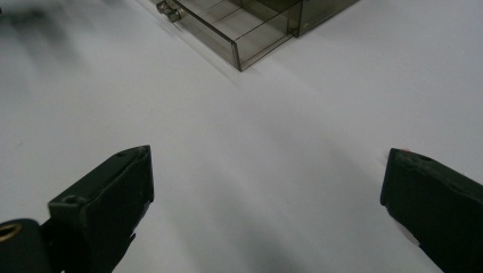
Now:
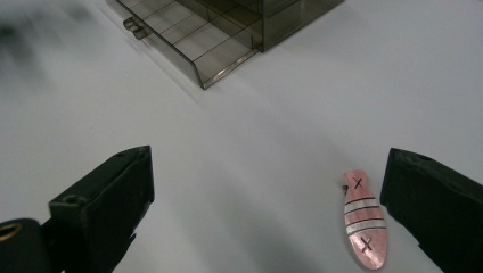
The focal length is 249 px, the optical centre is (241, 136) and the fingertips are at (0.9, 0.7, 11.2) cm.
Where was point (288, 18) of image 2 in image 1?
[324, 4]
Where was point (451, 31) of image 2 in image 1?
out of view
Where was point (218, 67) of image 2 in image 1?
[253, 50]
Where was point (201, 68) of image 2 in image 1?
[239, 49]
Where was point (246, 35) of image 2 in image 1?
[283, 19]
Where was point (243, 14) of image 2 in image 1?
[275, 0]
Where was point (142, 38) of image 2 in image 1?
[175, 21]
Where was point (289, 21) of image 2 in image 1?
[325, 6]
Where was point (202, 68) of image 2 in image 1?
[239, 50]
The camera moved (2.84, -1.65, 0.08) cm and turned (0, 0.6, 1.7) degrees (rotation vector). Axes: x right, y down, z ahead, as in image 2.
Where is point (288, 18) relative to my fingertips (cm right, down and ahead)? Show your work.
Same point in image 1: (324, 4)
Lens distortion: small
With the camera's turn undone = (324, 4) rotated by (0, -0.6, -1.7) degrees = (317, 2)
Shift in x = 317 - 288 = 29 px
Pixels from centre = 317 - 241 = 76 px
Depth = (focal length * move right - pixels from centre * move ahead) / shift = (249 * 2.84 - 76 * 0.08) / 29 = (707.16 - 6.08) / 29 = 701.08 / 29 = 24.2 cm
Right of the camera ~ 4.7 cm
Down from the camera ~ -11.6 cm
From the fingertips = (right, down, depth) - fingertips = (4.7, -11.6, 24.2) - (0.9, 0.7, 11.2) = (3.8, -12.3, 13.0) cm
If I closed now, would that point be between the fingertips? no
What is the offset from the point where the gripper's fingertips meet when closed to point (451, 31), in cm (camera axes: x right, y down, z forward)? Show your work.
Same point in image 1: out of view, so can't triangulate
Estimated depth ~ 23.7 cm
Right of the camera ~ 20.3 cm
Down from the camera ~ -10.1 cm
From the fingertips = (right, down, depth) - fingertips = (20.3, -10.1, 23.7) - (0.9, 0.7, 11.2) = (19.4, -10.8, 12.5) cm
If I closed now, would that point be between the fingertips? no
